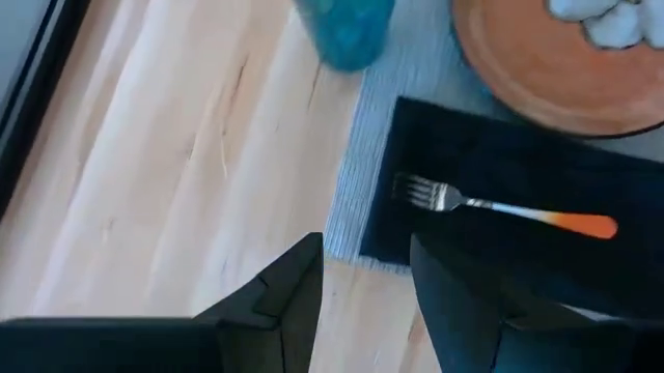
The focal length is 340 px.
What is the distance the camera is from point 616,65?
0.267 m

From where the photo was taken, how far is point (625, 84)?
26.4cm

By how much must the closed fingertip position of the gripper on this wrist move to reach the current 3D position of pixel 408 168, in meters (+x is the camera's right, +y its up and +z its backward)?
(0.048, 0.036, -0.155)

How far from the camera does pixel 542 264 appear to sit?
0.812ft

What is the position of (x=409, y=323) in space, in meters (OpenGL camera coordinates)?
(0.059, -0.105, -0.263)

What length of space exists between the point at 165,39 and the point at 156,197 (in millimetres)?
142

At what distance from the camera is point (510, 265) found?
248 millimetres

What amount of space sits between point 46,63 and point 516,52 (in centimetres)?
40.3

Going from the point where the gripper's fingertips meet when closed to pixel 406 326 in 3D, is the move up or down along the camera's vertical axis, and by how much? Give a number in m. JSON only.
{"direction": "down", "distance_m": 0.088}

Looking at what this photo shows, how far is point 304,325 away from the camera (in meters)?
0.076

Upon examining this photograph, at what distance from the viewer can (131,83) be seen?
0.296m

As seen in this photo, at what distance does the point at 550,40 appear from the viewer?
0.274 m

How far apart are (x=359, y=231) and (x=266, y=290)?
20.9 cm

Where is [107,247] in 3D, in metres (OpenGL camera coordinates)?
(-0.192, -0.048, -0.281)

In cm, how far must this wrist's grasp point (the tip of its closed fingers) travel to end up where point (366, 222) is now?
16.3

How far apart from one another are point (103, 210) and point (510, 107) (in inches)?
13.44

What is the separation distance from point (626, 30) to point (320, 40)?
0.249 m

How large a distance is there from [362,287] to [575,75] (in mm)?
242

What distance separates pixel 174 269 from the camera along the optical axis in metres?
0.277

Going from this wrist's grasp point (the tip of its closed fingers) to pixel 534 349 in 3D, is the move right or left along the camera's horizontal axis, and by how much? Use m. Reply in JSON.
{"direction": "right", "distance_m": 0.019}

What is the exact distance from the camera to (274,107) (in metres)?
0.288

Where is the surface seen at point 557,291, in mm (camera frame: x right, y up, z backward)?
(163, -74, -243)
